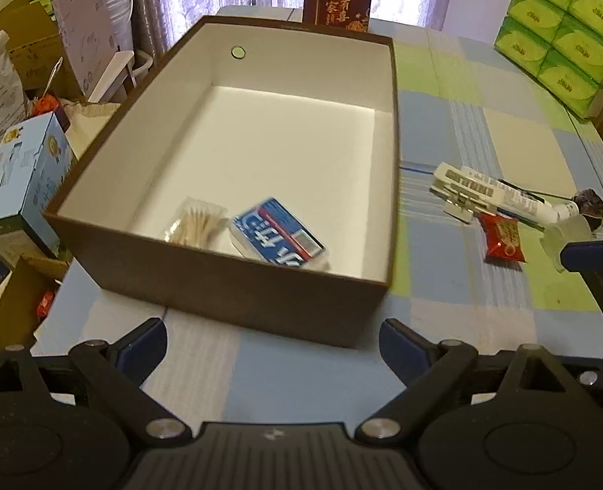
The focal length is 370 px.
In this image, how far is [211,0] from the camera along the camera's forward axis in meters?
1.20

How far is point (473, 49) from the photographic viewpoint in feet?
2.01

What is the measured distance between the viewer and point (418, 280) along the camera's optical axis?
0.34m

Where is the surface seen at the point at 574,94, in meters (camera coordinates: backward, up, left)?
(-0.498, 0.270, -0.511)

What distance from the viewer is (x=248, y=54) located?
1.391ft

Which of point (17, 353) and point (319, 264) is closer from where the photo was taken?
point (17, 353)

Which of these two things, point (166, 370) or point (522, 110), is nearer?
point (166, 370)

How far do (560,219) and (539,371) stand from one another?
0.39m

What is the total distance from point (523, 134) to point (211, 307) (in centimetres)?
51.3

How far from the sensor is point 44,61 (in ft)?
2.52

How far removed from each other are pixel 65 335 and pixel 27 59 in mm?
965

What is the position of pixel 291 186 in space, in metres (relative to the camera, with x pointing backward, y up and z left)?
(-0.383, 0.062, 0.010)

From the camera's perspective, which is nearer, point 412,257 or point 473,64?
point 412,257

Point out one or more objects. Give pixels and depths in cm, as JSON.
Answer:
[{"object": "red snack packet", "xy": [501, 237], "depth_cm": 34.5}, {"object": "white tube", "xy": [518, 202], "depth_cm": 38.1}, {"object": "brown box", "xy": [227, 283], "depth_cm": 23.3}, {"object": "blue tissue pack", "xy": [279, 239], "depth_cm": 31.0}, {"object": "white clip", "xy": [457, 190], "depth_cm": 37.6}]

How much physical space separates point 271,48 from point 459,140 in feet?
0.91

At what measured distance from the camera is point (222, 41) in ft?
1.35

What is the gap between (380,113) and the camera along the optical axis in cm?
43.9

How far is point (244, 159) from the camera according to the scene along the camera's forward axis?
402mm
